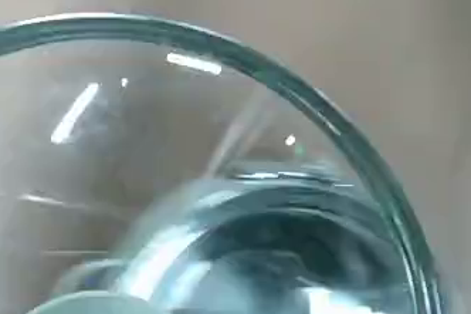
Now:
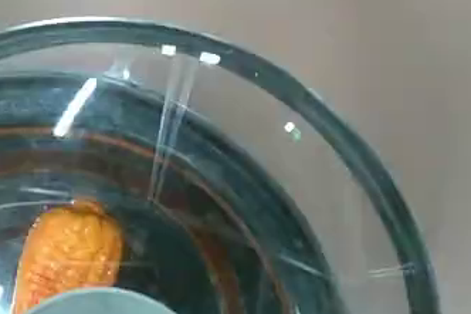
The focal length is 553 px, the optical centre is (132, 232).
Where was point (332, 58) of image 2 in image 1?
[461, 114]
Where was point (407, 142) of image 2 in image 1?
out of view
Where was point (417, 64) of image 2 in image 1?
out of view
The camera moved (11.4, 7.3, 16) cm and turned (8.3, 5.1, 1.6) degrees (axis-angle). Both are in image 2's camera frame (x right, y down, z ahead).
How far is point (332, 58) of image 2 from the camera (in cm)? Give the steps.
Same point in image 1: (461, 114)
Lens distortion: small
Corrected for the turn = (461, 114) rotated by (-8.3, -5.1, -1.6) degrees = (390, 191)
Disparity in y = 191 − 58 = 133 px
Pixels from centre = 191 − 232 = -41 px
Depth = (focal length × move down − pixels from centre × move ahead) / disparity = (553 × 7.3 − (-41) × 16) / 133 = (4036.9 − (-656)) / 133 = 4692.9 / 133 = 35.3 cm
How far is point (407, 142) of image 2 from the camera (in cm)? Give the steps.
Same point in image 1: out of view, so can't triangulate
Depth by eye ≈ 35.6 cm
